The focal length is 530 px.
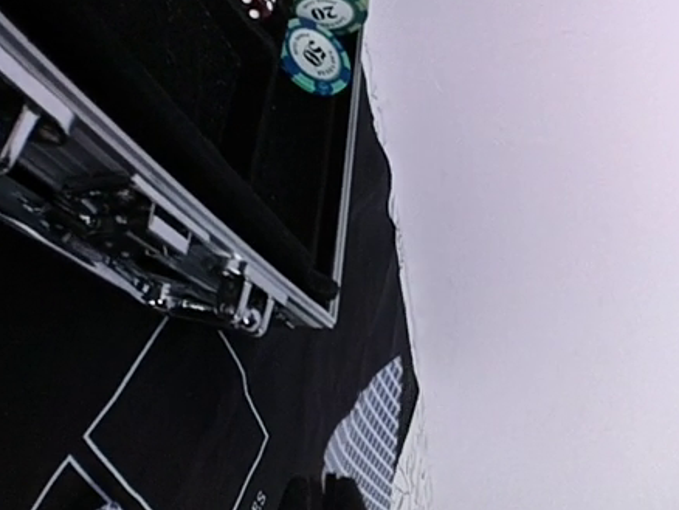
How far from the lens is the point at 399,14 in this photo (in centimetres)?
36.8

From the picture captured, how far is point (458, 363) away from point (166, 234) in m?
0.50

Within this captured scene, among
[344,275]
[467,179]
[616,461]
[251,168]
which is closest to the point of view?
[251,168]

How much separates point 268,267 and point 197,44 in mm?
77

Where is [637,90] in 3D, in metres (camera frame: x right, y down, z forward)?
(0.232, -0.124, 0.351)

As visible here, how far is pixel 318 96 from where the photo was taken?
224mm

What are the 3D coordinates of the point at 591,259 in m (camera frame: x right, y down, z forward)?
(0.230, 0.006, 0.447)

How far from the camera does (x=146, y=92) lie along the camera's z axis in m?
0.09

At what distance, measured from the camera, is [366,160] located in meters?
0.37

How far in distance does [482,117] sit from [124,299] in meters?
0.33

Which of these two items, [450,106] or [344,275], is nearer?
[344,275]

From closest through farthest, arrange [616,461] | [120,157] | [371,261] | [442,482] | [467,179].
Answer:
[120,157] → [371,261] → [467,179] → [616,461] → [442,482]

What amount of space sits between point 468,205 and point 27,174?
39.3 centimetres

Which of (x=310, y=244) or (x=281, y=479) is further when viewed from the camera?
(x=281, y=479)

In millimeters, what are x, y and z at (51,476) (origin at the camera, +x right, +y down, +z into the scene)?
(-73, 58, 114)

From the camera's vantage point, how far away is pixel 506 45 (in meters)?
0.36

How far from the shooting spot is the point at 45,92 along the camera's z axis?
0.07 m

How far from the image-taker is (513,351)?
0.53 m

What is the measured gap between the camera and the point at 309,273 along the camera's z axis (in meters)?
0.16

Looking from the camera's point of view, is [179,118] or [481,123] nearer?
[179,118]

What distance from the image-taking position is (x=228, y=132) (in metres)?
0.17

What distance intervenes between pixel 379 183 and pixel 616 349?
0.32m

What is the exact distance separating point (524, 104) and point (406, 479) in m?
0.40
